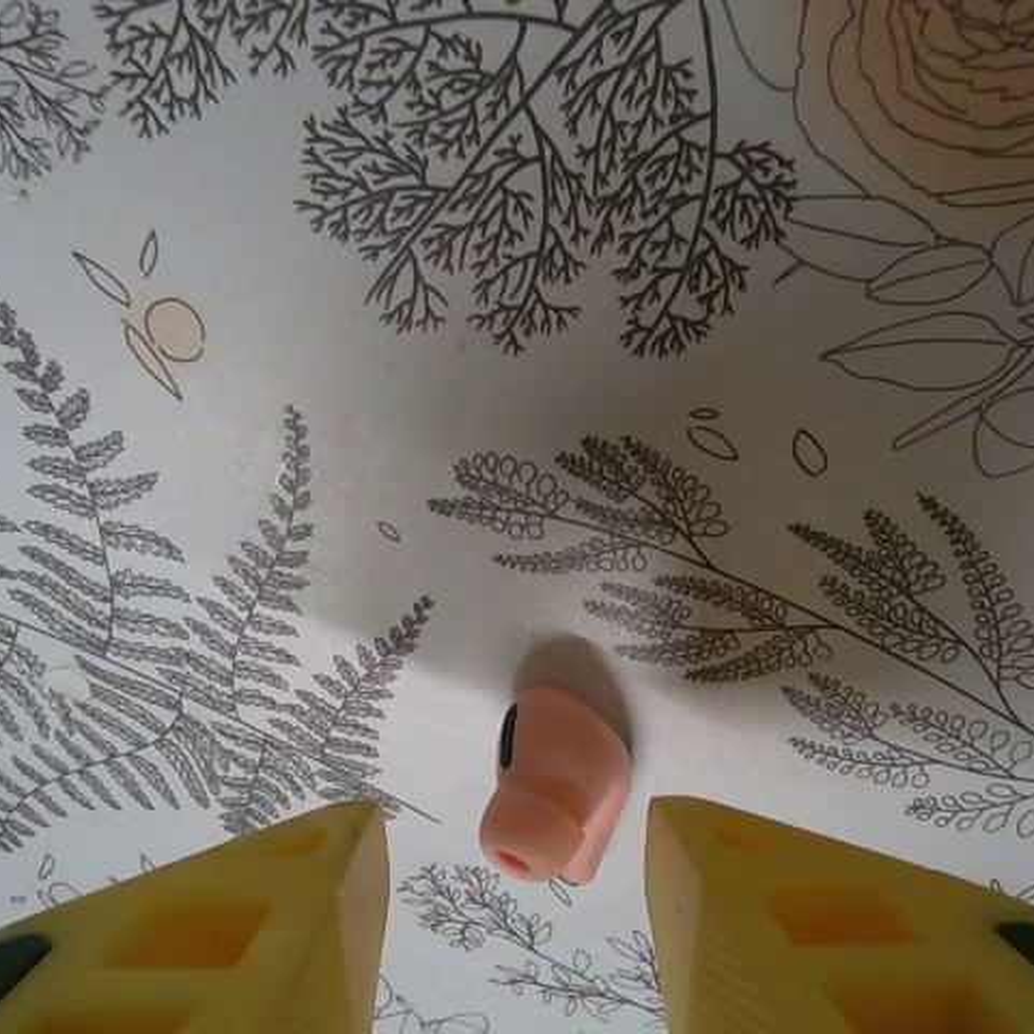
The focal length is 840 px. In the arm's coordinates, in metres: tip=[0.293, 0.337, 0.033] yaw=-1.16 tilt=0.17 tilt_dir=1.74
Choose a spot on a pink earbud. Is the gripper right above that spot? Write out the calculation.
Pink earbud: pixel (565, 770)
Going straight down, the gripper lands at: (521, 813)
Gap right in the image ~ 0.004 m
Gap up in the image ~ 0.002 m
Image right, in the arm's axes = (cos(yaw), sin(yaw)) = (cos(-1.16), sin(-1.16)) = (0.399, -0.917)
Image up, in the arm's axes = (-sin(yaw), cos(yaw)) = (0.917, 0.399)
Move = gap right * image right + gap up * image up = 0.004 * (0.399, -0.917) + 0.002 * (0.917, 0.399) = (0.003, -0.003) m
Target = tip + move = (0.293, 0.337) + (0.003, -0.003) = (0.296, 0.334) m
Length of the move = sqrt(0.003**2 + (-0.003)**2) = 0.004 m
Lined up (within 0.02 m)? 0.004 < 0.02, so yes
